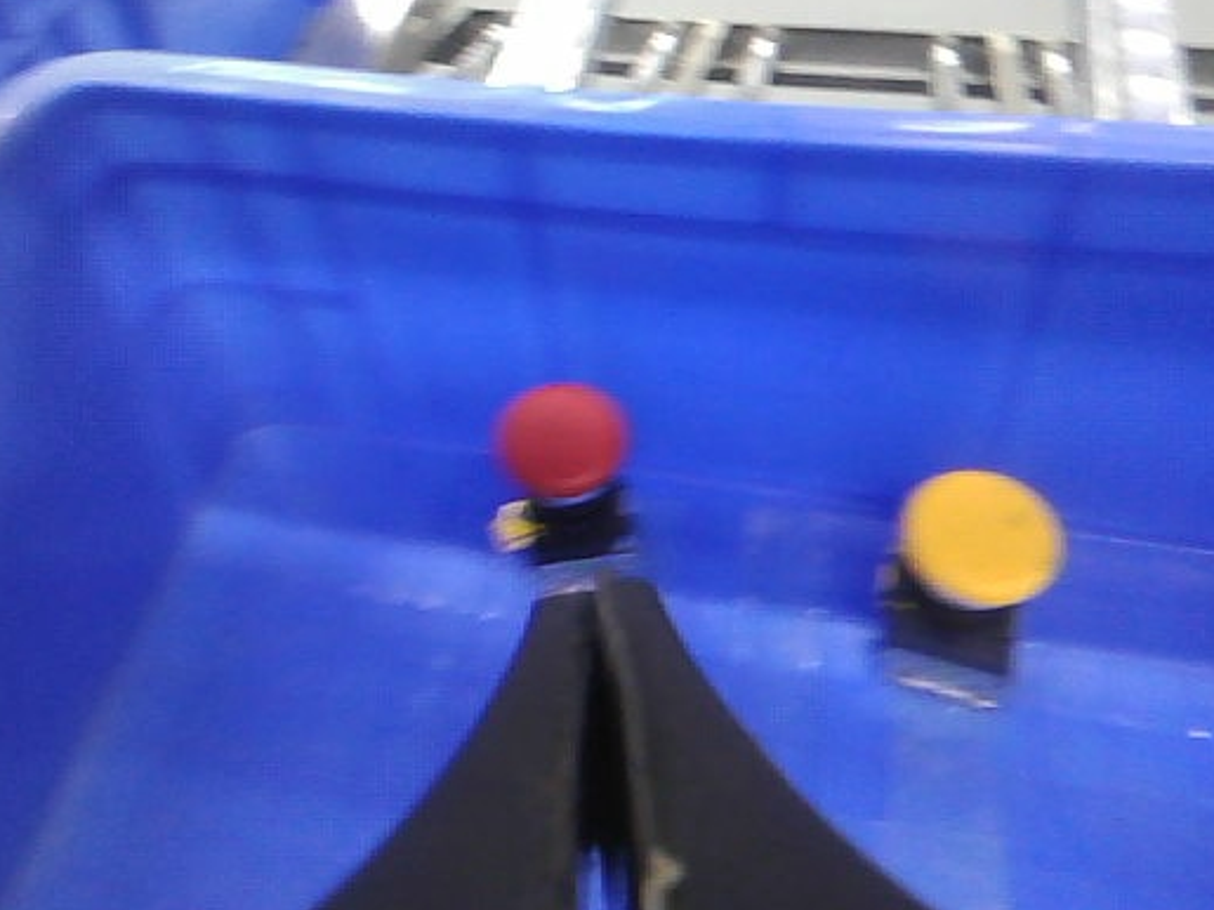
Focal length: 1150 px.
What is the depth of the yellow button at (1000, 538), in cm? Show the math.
Real size ≈ 3.6 cm
Edge pixels: (901, 538), (1061, 538)
Size in pixels = 1061 − 901 = 160 px
Depth = focal length × real size ÷ size in pixels = 1150 × 3.6 ÷ 160 = 25.9 cm
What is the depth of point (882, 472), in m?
0.343
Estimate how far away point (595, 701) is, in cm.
9.2
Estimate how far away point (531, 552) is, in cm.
33.6
